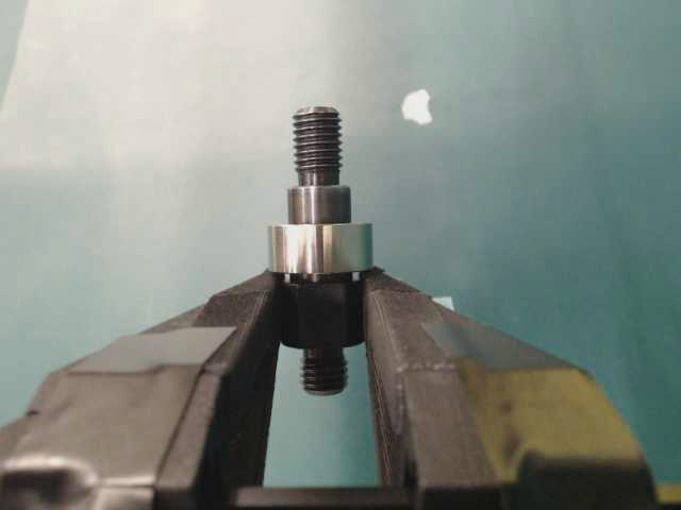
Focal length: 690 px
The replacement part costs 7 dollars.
Operator: Given the washer near (319, 250) and the spot at (642, 406), return the one closer to the camera. Return JSON.
Robot: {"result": "washer near (319, 250)"}
Operator: What's the camera depth reading for the spot at (397, 138)? (in metres) Return JSON.
Robot: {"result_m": 0.277}
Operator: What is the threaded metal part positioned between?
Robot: It is between the two dark gripper jaws.
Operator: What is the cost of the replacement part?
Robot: The replacement part costs 7 dollars.
Operator: dist the spot at (76, 207) to the spot at (87, 239)? (in metres) Return JSON.
Robot: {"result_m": 0.017}
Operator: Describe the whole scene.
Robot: Two dark gripper jaws with worn, taped surfaces hold an upright metal part with threads at both ends. Behind it is a teal-green surface that looks paler toward the upper left, with a small white mark on it.
Operator: depth check: the spot at (87, 239) beyond the shaft near (317, 148)? Return JSON.
Robot: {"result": true}
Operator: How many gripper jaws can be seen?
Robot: There are two gripper jaws.
